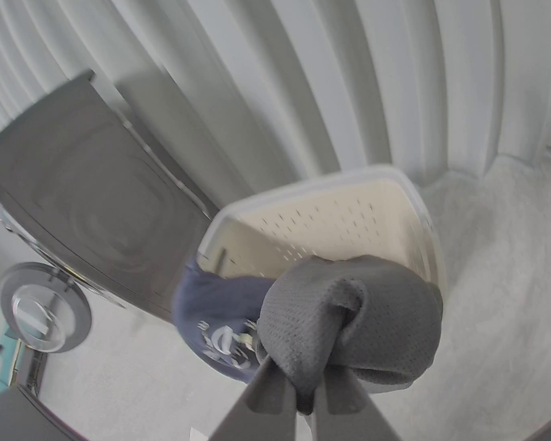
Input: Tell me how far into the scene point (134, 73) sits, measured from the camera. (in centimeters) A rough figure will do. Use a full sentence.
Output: The distance between the camera and point (134, 73) comes out to 54 centimeters.
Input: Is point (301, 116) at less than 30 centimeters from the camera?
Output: No.
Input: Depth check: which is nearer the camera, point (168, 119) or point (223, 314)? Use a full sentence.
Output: Between point (168, 119) and point (223, 314), the one more in the foreground is point (223, 314).
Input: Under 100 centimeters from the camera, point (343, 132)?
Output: Yes.
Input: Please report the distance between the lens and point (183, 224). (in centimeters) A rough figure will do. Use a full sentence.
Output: The distance between the lens and point (183, 224) is 67 centimeters.
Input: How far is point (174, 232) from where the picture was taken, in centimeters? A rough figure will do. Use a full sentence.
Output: The photo places point (174, 232) at a depth of 64 centimeters.
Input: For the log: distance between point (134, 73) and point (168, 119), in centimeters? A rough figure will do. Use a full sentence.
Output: The real-world distance between point (134, 73) and point (168, 119) is approximately 20 centimeters.
